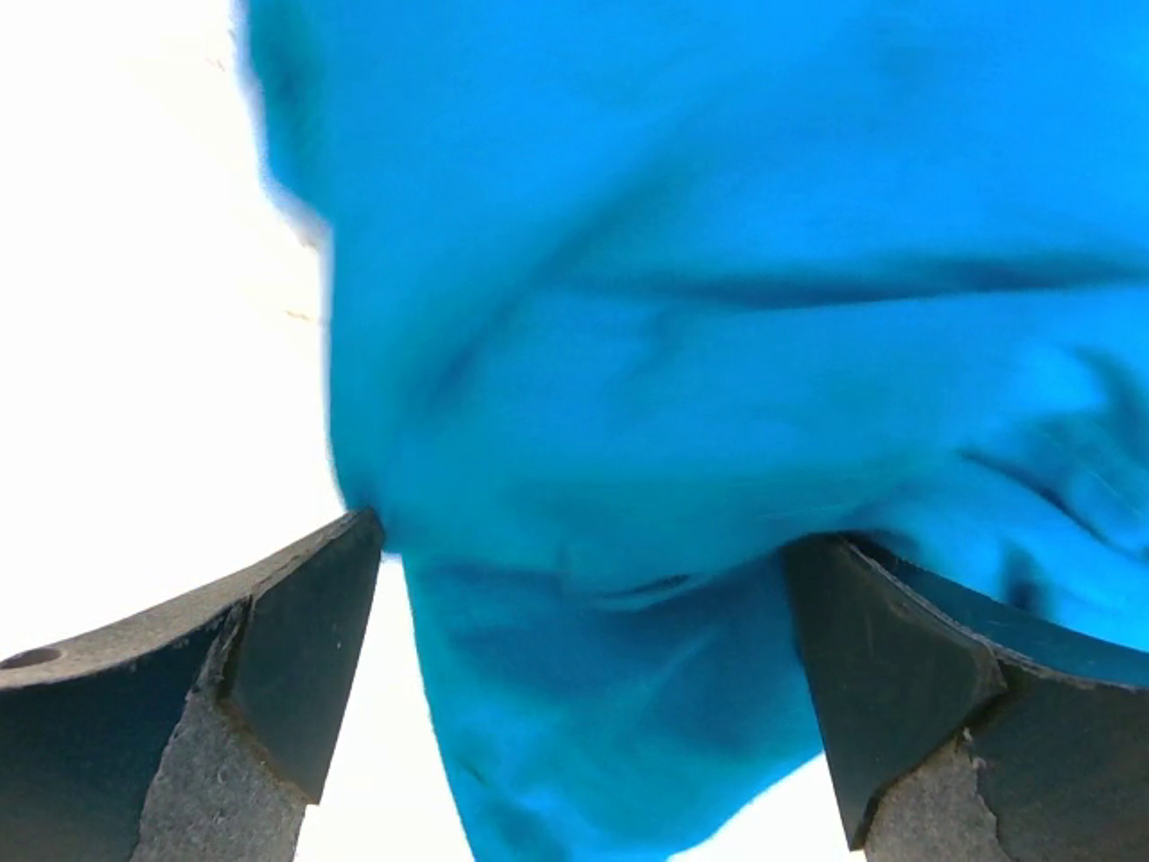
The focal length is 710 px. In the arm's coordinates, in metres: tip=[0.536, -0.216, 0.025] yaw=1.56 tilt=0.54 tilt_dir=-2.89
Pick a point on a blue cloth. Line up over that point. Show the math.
Blue cloth: pixel (708, 282)
Spot straight below the gripper: (576, 521)
Gap right in the image ≈ 0.024 m
Gap up in the image ≈ 0.052 m
Image right, in the arm's axes = (cos(yaw), sin(yaw)) = (cos(1.56), sin(1.56)) = (0.011, 1.000)
Image up, in the arm's axes = (-sin(yaw), cos(yaw)) = (-1.000, 0.011)
Move = gap right × image right + gap up × image up = 0.024 × (0.011, 1.000) + 0.052 × (-1.000, 0.011) = (-0.052, 0.025) m
Target = tip + move = (0.536, -0.216) + (-0.052, 0.025) = (0.484, -0.191) m
Length of the move = √((-0.052)² + 0.025²) = 0.058 m
Lined up to begin with (within 0.02 m)? 0.058 ≥ 0.02, so no
